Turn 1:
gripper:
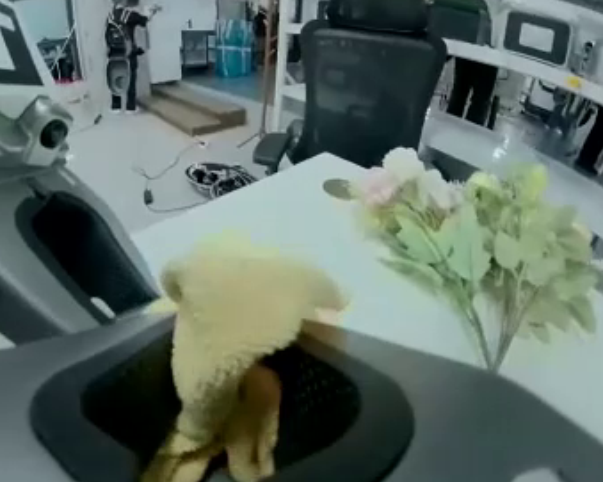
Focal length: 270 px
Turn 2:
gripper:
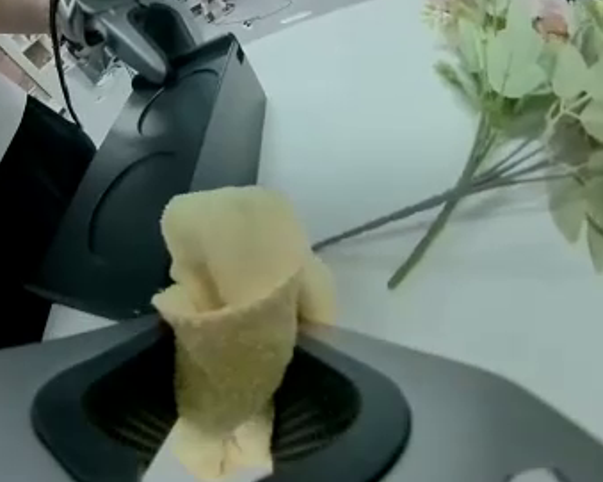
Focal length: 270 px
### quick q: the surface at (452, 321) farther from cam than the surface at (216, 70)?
No.

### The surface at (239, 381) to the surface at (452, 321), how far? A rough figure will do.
129mm.

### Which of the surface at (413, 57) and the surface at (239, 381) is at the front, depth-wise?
The surface at (239, 381).

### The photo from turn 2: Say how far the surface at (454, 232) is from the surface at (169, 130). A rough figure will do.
214mm.

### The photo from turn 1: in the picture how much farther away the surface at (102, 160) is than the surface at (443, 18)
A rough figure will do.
845mm.

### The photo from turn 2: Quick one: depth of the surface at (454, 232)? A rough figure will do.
177mm.

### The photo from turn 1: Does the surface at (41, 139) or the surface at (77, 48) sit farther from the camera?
The surface at (77, 48).

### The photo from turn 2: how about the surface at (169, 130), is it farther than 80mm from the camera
Yes.

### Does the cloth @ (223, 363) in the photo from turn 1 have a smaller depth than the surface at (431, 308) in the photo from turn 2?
Yes.

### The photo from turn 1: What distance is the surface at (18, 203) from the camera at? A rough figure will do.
74mm.

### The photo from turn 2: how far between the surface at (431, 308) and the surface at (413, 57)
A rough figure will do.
254mm.

